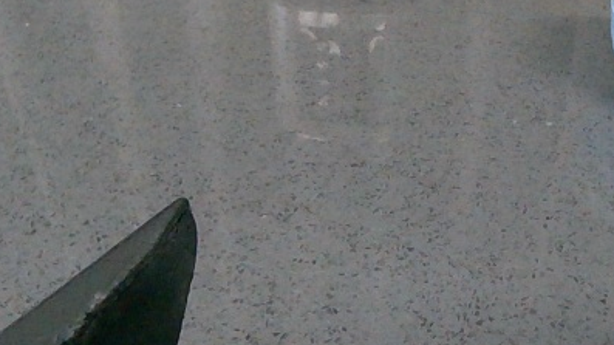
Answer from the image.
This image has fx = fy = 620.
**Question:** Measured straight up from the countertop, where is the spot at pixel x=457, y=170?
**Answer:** Its height is 0mm.

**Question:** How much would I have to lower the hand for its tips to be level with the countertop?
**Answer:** The tips are 142mm up.

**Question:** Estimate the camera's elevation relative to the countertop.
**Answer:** It's 214mm up.

